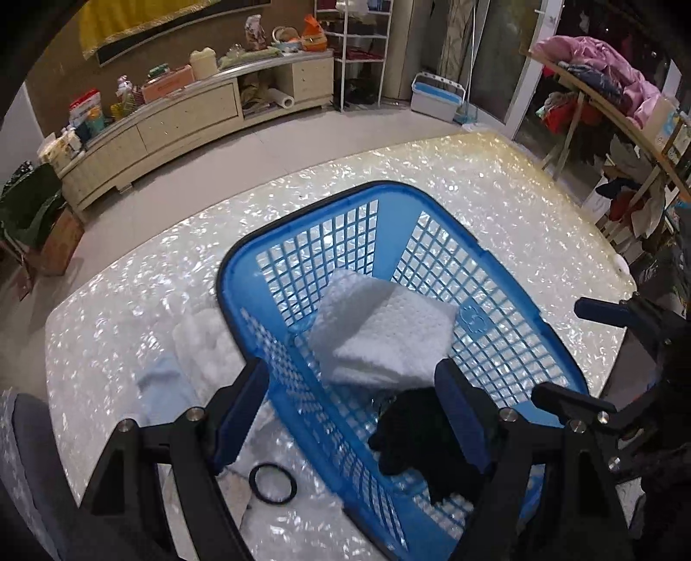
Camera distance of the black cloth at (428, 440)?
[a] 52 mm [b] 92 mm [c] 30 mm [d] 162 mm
[d]

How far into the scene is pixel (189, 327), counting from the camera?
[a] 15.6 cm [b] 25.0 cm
[b]

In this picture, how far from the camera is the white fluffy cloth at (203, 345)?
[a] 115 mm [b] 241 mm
[b]

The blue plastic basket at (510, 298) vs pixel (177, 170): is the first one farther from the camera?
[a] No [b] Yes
[a]

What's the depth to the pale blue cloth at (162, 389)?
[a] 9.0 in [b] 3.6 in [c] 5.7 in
[a]

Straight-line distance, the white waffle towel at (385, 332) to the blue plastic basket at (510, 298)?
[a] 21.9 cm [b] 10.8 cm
[b]

